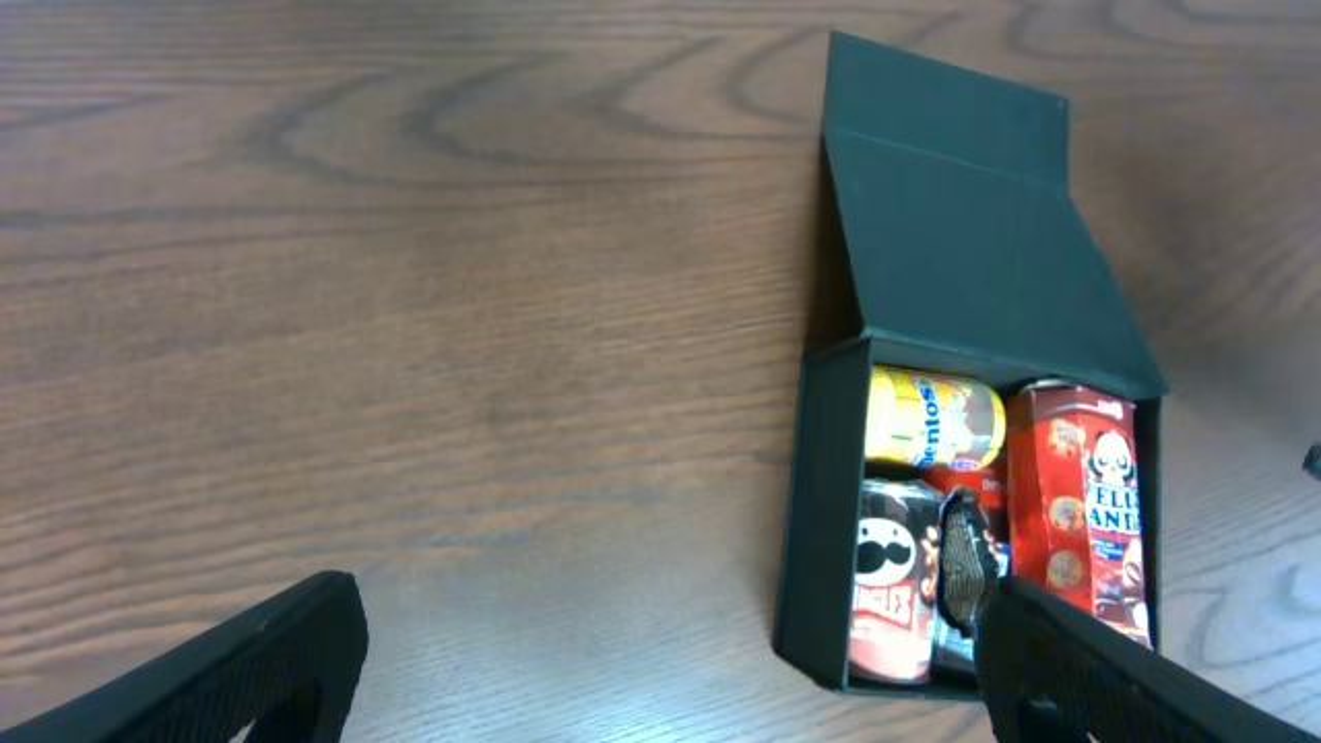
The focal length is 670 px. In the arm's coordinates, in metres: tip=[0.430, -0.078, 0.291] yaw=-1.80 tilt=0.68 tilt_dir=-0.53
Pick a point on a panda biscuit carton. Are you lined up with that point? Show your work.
Panda biscuit carton: at (1076, 517)
Spot straight below the gripper: (539, 525)
Offset right in the image ≈ 0.275 m
Offset up in the image ≈ 0.008 m
Image right, in the arm's axes = (cos(yaw), sin(yaw)) = (cos(-1.80), sin(-1.80)) = (-0.227, -0.974)
Image up, in the arm's axes = (-sin(yaw), cos(yaw)) = (0.974, -0.227)
Move = offset right × image right + offset up × image up = 0.275 × (-0.227, -0.974) + 0.008 × (0.974, -0.227) = (-0.055, -0.270) m
Target = tip + move = (0.430, -0.078) + (-0.055, -0.270) = (0.375, -0.348) m
Length of the move = √((-0.055)² + (-0.270)²) = 0.276 m
Lined up (within 0.02 m)? 0.276 ≥ 0.02, so no
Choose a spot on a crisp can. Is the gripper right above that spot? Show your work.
Crisp can: at (933, 411)
Spot straight below the gripper: (539, 525)
Offset right in the image ≈ 0.206 m
Offset up in the image ≈ 0.063 m
Image right, in the arm's axes = (cos(yaw), sin(yaw)) = (cos(-1.80), sin(-1.80)) = (-0.227, -0.974)
Image up, in the arm's axes = (-sin(yaw), cos(yaw)) = (0.974, -0.227)
Move = offset right × image right + offset up × image up = 0.206 × (-0.227, -0.974) + 0.063 × (0.974, -0.227) = (0.015, -0.215) m
Target = tip + move = (0.430, -0.078) + (0.015, -0.215) = (0.445, -0.293) m
Length of the move = √(0.015² + (-0.215)²) = 0.216 m
Lined up (within 0.02 m)? 0.216 ≥ 0.02, so no
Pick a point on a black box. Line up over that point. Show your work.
Black box: at (987, 298)
Spot straight below the gripper: (539, 525)
Offset right in the image ≈ 0.248 m
Offset up in the image ≈ 0.133 m
Image right, in the arm's axes = (cos(yaw), sin(yaw)) = (cos(-1.80), sin(-1.80)) = (-0.227, -0.974)
Image up, in the arm's axes = (-sin(yaw), cos(yaw)) = (0.974, -0.227)
Move = offset right × image right + offset up × image up = 0.248 × (-0.227, -0.974) + 0.133 × (0.974, -0.227) = (0.073, -0.272) m
Target = tip + move = (0.430, -0.078) + (0.073, -0.272) = (0.503, -0.350) m
Length of the move = √(0.073² + (-0.272)²) = 0.282 m
Lined up before the move (within 0.02 m)? 0.282 ≥ 0.02, so no
